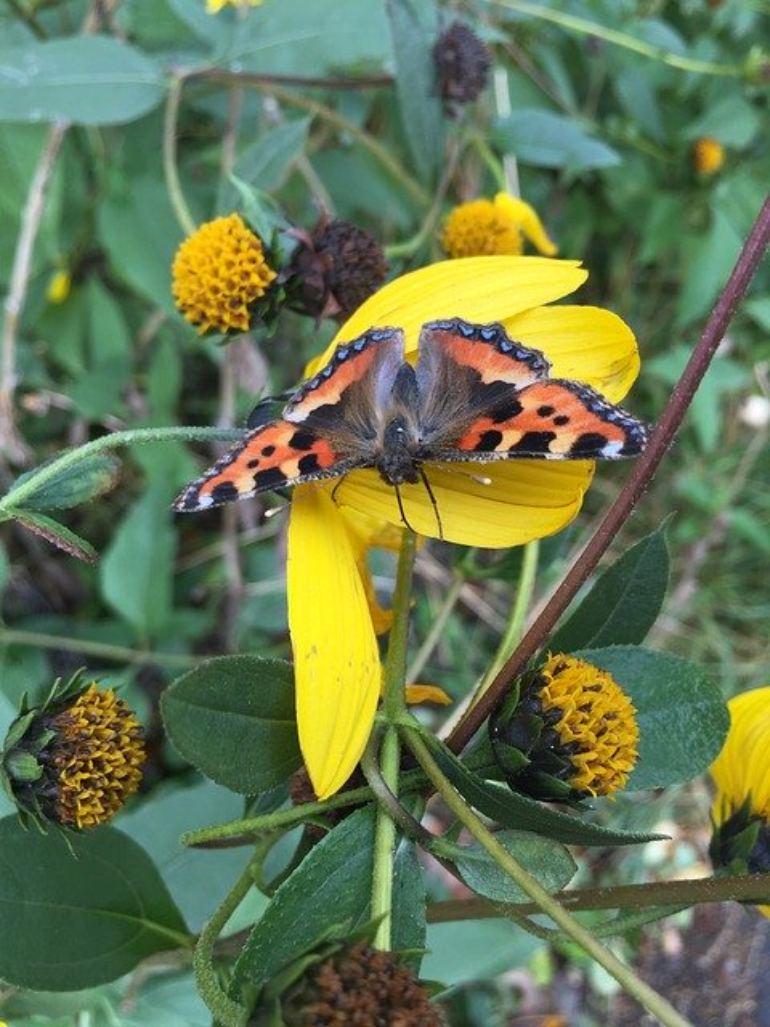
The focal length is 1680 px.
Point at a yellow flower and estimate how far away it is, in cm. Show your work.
Location: (456, 493)
Opposite edges: (302, 748), (557, 262)
Span in pixels = √((557 − 302)² + (748 − 262)²) = 549 px
Physical span ≈ 6.0 cm
Depth = focal length × physical span / span in pixels = 1680 × 6.0 / 549 = 18.4 cm
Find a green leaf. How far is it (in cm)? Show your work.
Location: (528, 809)
Opposite edges: (433, 758), (661, 836)
Span in pixels = √((661 − 433)² + (836 − 758)²) = 241 px
Physical span ≈ 2.4 cm
Depth = focal length × physical span / span in pixels = 1680 × 2.4 / 241 = 16.7 cm
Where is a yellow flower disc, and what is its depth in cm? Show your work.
Location: (591, 722)
Opposite edges: (565, 657), (618, 790)
Span in pixels = √((618 − 565)² + (790 − 657)²) = 143 px
Physical span ≈ 1.5 cm
Depth = focal length × physical span / span in pixels = 1680 × 1.5 / 143 = 17.6 cm
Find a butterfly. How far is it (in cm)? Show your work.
Location: (421, 414)
Opposite edges: (180, 495), (639, 421)
Span in pixels = √((639 − 180)² + (495 − 421)²) = 465 px
Physical span ≈ 5.1 cm
Depth = focal length × physical span / span in pixels = 1680 × 5.1 / 465 = 18.4 cm
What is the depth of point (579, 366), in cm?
18.8
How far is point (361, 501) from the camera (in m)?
0.190
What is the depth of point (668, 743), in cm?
18.4
